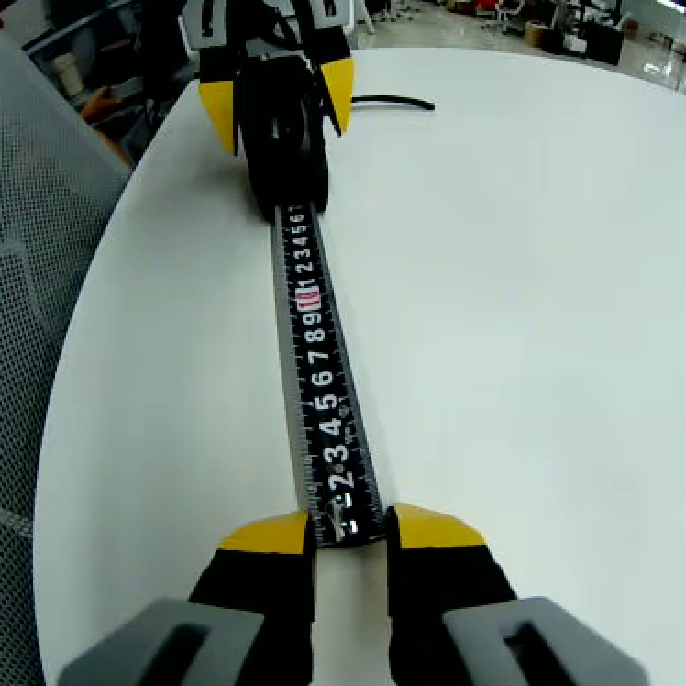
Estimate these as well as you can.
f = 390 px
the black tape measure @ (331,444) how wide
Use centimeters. About 2.6 centimeters, judging by the image.
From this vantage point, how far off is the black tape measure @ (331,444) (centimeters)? About 12.7 centimeters from the camera.
